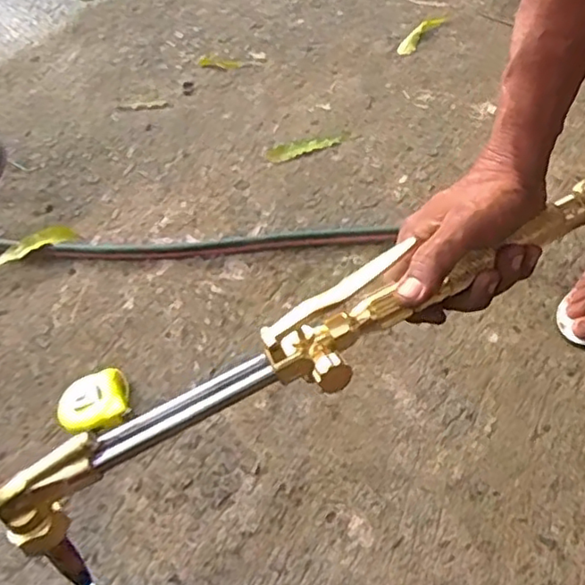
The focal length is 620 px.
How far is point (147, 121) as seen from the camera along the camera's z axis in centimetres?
121.7

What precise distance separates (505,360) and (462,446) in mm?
130

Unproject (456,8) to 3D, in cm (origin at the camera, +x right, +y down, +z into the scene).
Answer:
(38.2, -66.8, 133.3)

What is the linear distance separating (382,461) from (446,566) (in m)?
0.13

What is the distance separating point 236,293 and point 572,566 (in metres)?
0.56

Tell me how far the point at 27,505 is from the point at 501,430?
548 millimetres

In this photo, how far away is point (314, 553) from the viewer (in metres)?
0.71

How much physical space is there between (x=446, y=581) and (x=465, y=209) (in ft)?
1.51

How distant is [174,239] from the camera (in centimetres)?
101.9

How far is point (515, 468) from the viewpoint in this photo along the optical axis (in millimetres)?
723

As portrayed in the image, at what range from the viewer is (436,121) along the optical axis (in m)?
1.10

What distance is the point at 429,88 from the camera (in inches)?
45.98

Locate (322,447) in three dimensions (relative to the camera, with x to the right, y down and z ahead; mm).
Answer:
(42, 182, 780)

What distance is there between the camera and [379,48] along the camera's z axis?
129.1 centimetres

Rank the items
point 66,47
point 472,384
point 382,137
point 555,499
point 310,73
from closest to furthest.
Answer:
point 555,499 → point 472,384 → point 382,137 → point 310,73 → point 66,47

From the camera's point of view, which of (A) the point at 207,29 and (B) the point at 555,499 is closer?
(B) the point at 555,499

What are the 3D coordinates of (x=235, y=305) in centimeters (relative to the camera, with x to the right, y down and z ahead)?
(-7.7, 1.4, 93.5)

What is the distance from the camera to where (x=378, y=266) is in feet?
1.28

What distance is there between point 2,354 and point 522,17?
826mm

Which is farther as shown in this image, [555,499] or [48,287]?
[48,287]

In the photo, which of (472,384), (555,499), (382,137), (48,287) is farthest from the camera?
(382,137)

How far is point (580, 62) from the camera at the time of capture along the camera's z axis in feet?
1.20
